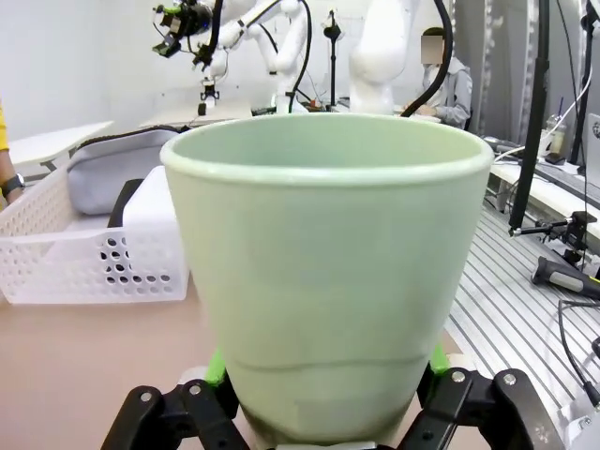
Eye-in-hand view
Pick the nearer of the spot at pixel (47, 435) and the spot at pixel (302, 304).
The spot at pixel (302, 304)
Who's farther from the camera here, the spot at pixel (495, 209) or the spot at pixel (98, 142)?
The spot at pixel (495, 209)
Could you figure out which of the spot at pixel (39, 296) and the spot at pixel (480, 186) is farther away?
The spot at pixel (39, 296)
Checking: how far is the spot at pixel (222, 137) from my camera right now? Roughly is fine. Say it as you would aloud.
Ten centimetres
How far is the spot at pixel (495, 209) from the spot at pixel (480, 186)? Roughly is fine. Say it as you would aloud.
Ninety centimetres
